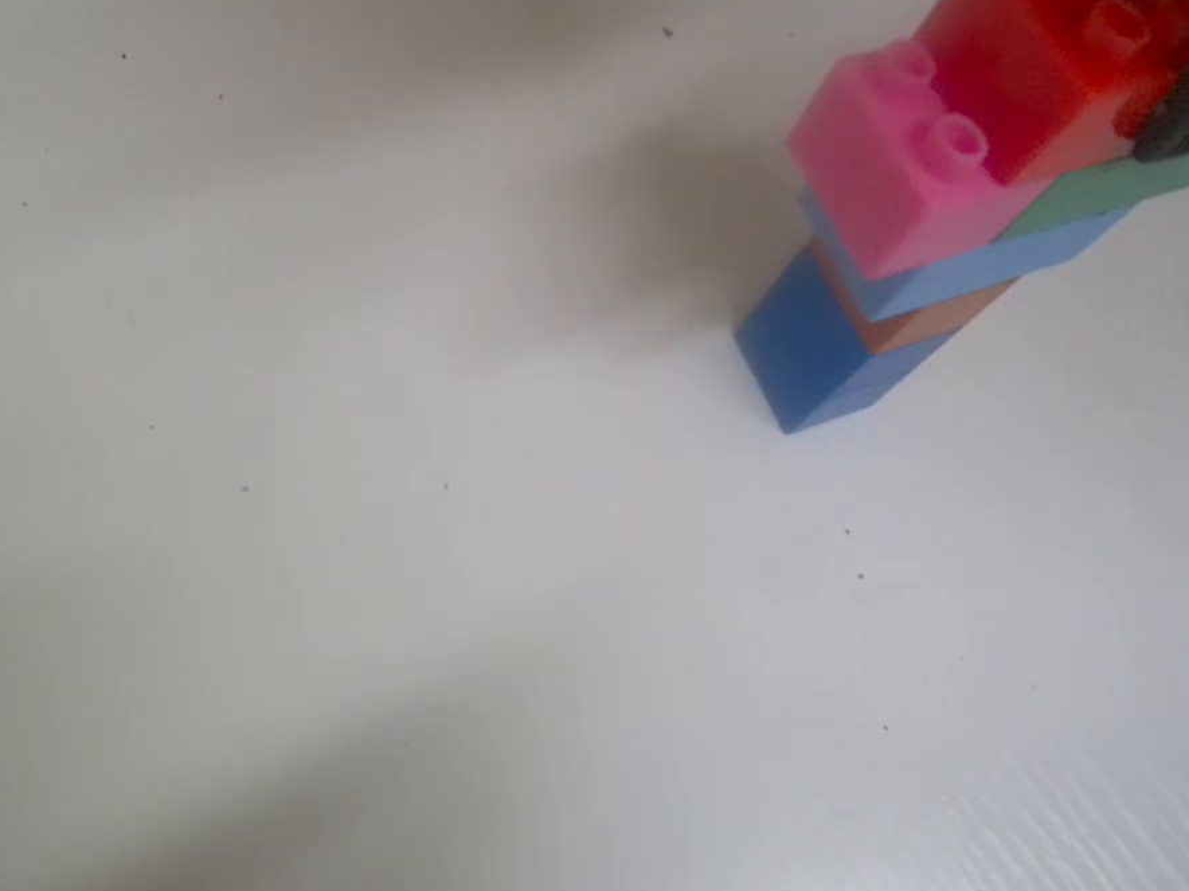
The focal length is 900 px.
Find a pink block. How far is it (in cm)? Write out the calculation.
Pixel: (888, 152)
Opposite edges: (821, 85), (978, 247)
Apparent size = √((978 - 821)² + (247 - 85)²) = 226 px
Real size ≈ 4.1 cm
Depth = focal length × real size / apparent size = 900 × 4.1 / 226 = 16.3 cm
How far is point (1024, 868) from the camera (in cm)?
20.5
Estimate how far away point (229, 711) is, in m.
0.181
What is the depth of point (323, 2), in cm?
25.8
